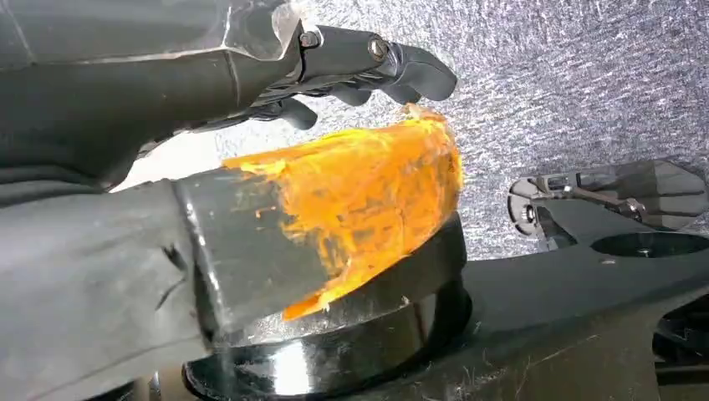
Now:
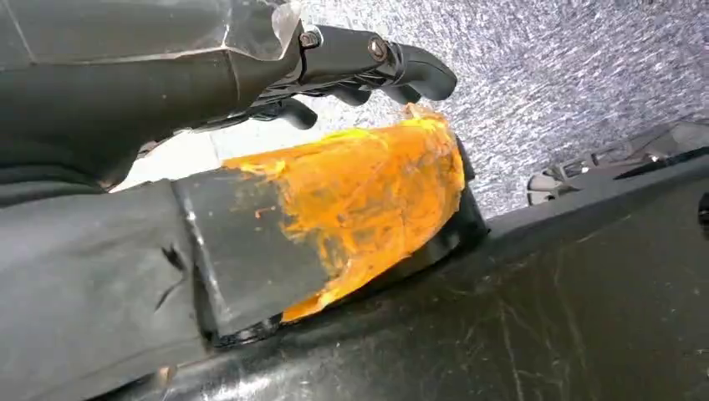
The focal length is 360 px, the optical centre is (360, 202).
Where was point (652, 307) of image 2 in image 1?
out of view
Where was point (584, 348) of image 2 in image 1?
out of view
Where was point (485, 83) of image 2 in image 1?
[492, 77]
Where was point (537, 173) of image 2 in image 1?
[522, 178]
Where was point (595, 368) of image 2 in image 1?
out of view
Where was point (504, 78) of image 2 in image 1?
[513, 76]
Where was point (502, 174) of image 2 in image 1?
[489, 171]
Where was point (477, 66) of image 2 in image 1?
[489, 58]
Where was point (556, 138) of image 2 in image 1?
[548, 148]
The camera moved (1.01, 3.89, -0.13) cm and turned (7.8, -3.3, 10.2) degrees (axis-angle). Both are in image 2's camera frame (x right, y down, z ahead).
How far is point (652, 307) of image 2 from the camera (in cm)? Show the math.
In image 1: out of view, so can't triangulate
Depth: about 9.6 cm
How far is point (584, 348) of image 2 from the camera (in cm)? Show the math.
In image 1: out of view, so can't triangulate
Depth: about 8.8 cm
